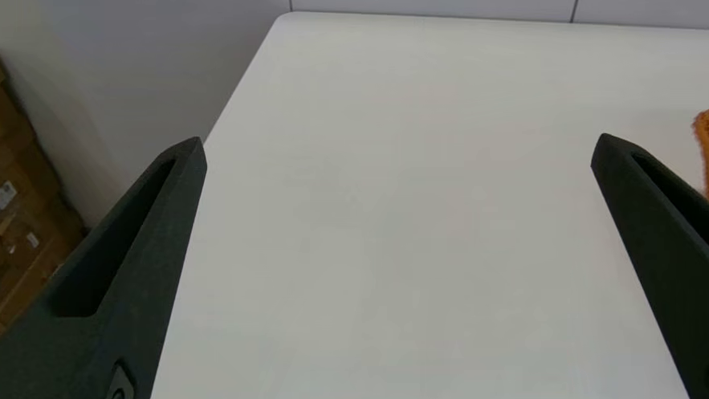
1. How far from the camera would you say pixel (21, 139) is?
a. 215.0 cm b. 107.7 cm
b. 107.7 cm
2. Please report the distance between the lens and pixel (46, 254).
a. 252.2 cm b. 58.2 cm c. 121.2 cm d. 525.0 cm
c. 121.2 cm
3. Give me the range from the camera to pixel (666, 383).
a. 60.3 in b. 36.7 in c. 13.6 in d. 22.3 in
c. 13.6 in
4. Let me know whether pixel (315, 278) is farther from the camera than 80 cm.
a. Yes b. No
b. No
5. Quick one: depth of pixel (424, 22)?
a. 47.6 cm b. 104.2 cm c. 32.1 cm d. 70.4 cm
d. 70.4 cm
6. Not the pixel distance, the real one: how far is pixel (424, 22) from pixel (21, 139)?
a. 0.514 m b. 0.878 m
b. 0.878 m
